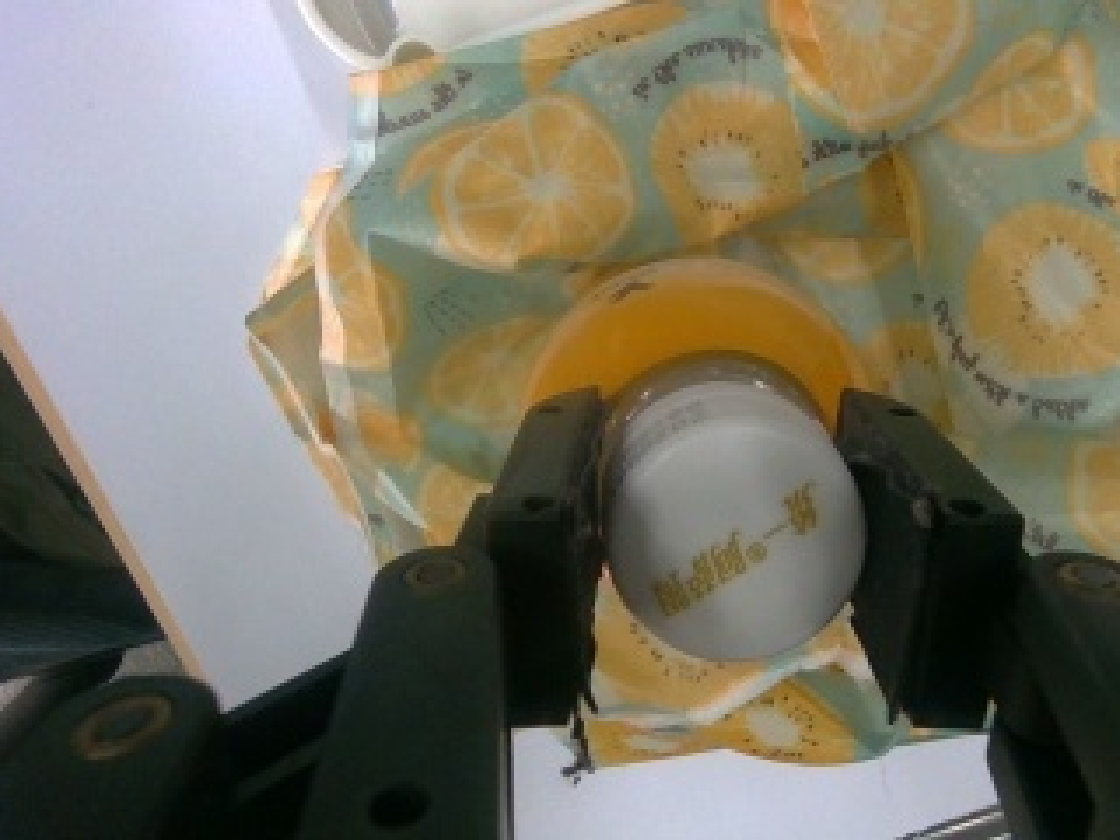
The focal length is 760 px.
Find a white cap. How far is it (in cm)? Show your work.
Location: (733, 533)
Edge pixels: (735, 383), (735, 659)
Size in the image = 659 - 383 = 276 px
Physical size ~ 3.4 cm
Distance = focal length * physical size / size in the image = 760 * 3.4 / 276 = 9.4 cm
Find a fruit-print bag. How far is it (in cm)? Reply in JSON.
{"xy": [1034, 180], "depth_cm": 20.1}
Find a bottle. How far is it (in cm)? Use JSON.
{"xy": [719, 362], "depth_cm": 11.7}
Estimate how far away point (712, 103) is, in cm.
18.9
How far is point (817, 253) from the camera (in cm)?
24.3
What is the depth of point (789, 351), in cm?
13.0
